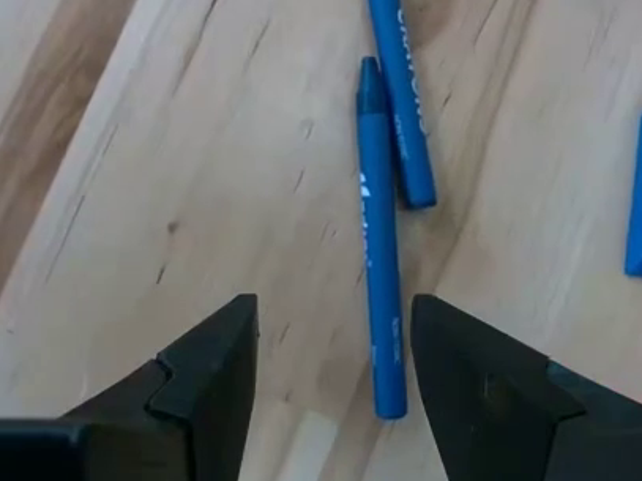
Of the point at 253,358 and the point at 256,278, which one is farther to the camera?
the point at 256,278

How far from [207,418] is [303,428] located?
2.83 inches

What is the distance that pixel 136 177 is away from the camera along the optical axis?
4.88 inches

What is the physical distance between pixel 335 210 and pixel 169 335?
5.2 cm

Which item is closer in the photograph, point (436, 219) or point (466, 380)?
point (466, 380)

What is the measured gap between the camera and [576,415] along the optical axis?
0.204ft

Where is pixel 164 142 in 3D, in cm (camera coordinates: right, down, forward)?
(-3.9, -2.4, 12.5)

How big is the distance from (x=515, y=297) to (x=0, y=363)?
0.428 feet

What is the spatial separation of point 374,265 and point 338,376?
30mm

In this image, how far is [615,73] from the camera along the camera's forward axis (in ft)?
0.476

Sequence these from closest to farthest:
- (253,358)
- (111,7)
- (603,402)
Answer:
(603,402), (253,358), (111,7)

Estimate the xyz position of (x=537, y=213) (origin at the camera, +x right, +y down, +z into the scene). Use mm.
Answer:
(58, -7, 140)

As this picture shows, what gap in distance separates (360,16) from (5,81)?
0.091 meters

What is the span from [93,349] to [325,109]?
0.083 meters

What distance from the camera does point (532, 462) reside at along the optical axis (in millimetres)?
66

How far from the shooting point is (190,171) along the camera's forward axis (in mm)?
126

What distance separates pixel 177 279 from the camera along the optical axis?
0.125 meters

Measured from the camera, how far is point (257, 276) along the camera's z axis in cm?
12.8

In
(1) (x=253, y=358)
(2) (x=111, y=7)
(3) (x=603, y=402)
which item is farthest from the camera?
(2) (x=111, y=7)

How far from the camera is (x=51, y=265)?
120 mm

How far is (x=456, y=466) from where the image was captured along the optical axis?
0.087 meters

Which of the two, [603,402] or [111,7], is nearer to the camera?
[603,402]

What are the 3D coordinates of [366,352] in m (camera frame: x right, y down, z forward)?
(0.012, 0.029, 0.132)
